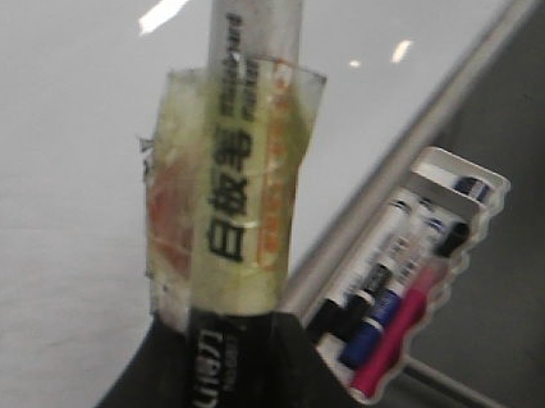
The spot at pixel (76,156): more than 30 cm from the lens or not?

No.

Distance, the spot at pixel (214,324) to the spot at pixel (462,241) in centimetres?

44.6 cm.

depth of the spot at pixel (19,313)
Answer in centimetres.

20.6 cm.

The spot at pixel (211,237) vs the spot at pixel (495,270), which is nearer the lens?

The spot at pixel (211,237).

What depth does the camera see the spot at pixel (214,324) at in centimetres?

9.4 cm.

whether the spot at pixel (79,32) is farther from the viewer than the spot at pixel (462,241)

No.

